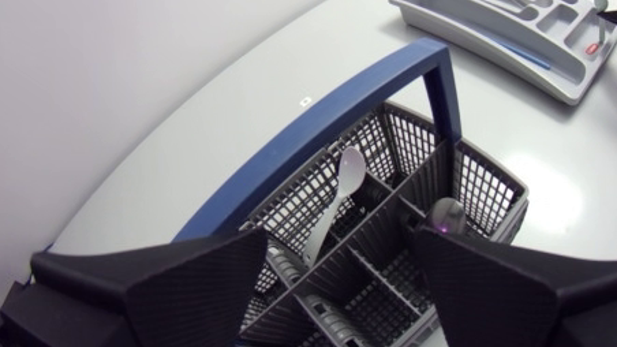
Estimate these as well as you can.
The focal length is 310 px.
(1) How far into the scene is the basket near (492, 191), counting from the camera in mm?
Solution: approximately 207 millimetres
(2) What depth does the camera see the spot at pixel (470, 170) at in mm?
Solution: approximately 215 millimetres
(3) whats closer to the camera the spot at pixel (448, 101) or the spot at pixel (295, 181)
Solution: the spot at pixel (448, 101)
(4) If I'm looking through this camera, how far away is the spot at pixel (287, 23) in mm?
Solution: approximately 669 millimetres
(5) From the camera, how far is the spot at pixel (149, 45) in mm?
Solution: approximately 526 millimetres
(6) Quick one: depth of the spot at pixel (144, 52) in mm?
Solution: approximately 527 millimetres
